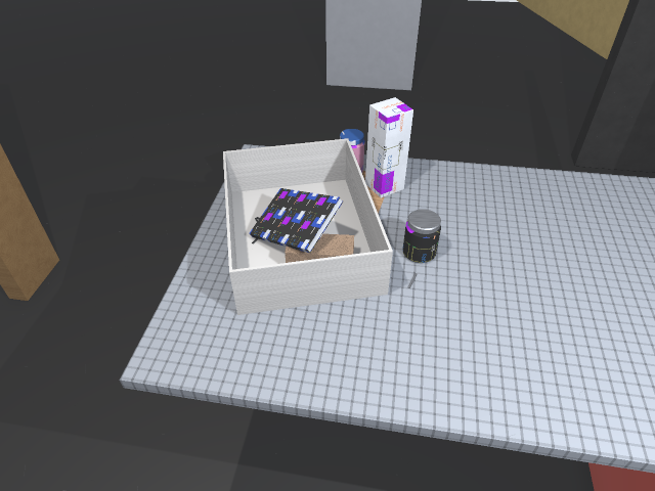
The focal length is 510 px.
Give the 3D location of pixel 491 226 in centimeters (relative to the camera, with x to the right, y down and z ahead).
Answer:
(37.5, -4.3, 117.5)

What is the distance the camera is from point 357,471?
165.5cm

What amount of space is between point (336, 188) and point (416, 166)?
0.771 ft

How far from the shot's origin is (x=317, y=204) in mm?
1064

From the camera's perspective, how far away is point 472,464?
5.483ft

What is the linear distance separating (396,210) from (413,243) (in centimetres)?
18.6

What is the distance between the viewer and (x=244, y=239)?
3.743 ft

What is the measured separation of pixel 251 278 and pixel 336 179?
18.40 inches

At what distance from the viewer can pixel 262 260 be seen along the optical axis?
3.586 feet

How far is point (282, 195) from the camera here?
45.21 inches

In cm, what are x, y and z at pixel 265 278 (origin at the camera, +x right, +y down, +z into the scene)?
(-11.4, 6.1, 93.2)

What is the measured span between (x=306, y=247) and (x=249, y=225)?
229 millimetres

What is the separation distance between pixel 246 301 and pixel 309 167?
43.5 cm

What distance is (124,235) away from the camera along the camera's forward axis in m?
2.50

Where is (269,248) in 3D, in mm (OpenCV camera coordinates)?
(-128, 5, 1121)

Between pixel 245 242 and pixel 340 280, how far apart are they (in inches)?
10.76

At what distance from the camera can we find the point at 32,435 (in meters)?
1.74

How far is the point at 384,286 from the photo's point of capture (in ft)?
3.30
